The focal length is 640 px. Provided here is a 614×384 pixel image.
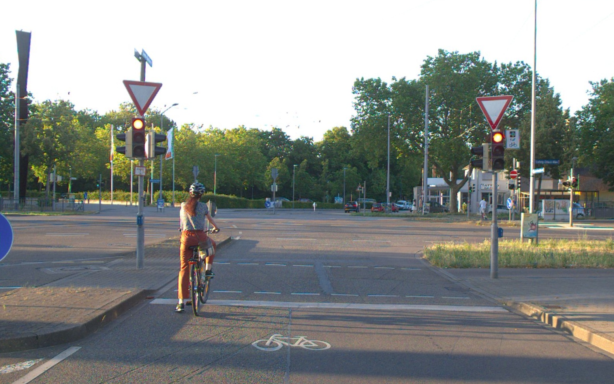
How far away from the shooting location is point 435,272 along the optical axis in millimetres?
15103

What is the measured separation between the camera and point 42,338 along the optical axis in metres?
6.76

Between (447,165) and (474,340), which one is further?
(447,165)

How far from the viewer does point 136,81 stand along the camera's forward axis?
14.0m

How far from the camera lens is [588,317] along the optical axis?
8.44m

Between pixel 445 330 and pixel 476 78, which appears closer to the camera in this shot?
pixel 445 330

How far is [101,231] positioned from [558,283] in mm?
19522

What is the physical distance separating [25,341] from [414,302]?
6.08m

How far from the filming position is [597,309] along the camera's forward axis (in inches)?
358

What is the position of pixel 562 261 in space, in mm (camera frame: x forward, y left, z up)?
(16763, -6802, -1755)

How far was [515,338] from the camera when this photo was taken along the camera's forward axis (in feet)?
24.9

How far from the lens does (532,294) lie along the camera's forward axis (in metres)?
11.5

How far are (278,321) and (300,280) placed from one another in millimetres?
4544

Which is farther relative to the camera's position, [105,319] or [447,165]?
[447,165]

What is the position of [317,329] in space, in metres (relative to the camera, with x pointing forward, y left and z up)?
(7.93, -0.13, -1.64)

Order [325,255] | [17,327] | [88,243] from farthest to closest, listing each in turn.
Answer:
[88,243] > [325,255] > [17,327]

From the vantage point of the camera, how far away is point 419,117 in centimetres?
6454

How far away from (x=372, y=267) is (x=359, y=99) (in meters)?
54.2

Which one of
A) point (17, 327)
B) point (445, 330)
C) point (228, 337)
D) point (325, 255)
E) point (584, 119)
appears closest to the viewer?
point (17, 327)

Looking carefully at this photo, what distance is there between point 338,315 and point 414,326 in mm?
1164

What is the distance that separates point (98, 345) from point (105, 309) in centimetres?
147

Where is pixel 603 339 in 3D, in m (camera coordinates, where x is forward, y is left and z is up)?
(7.36, -3.48, -1.65)

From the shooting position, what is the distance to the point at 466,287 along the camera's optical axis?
41.9ft
